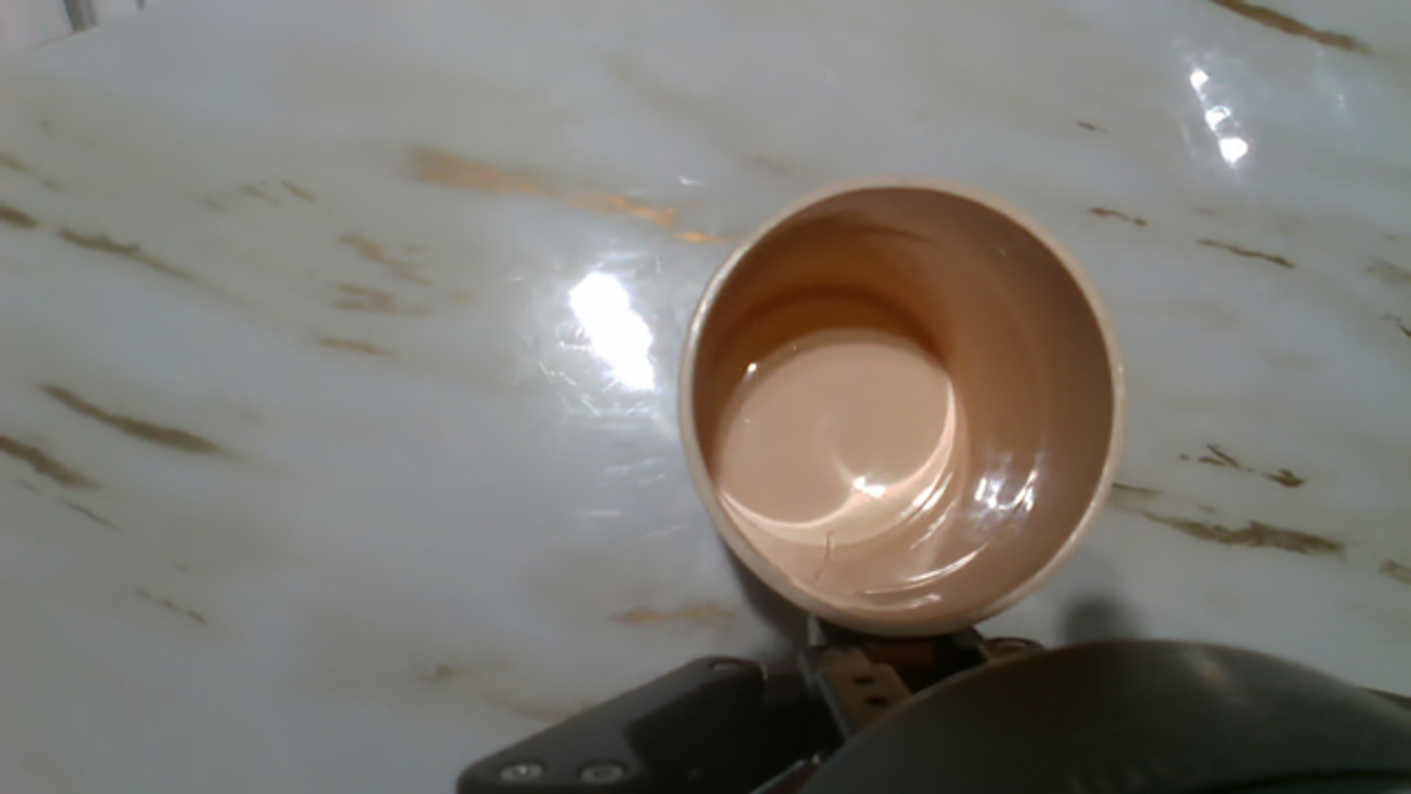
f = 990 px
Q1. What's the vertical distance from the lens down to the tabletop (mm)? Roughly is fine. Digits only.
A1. 376

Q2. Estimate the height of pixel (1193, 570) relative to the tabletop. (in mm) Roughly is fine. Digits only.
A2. 0

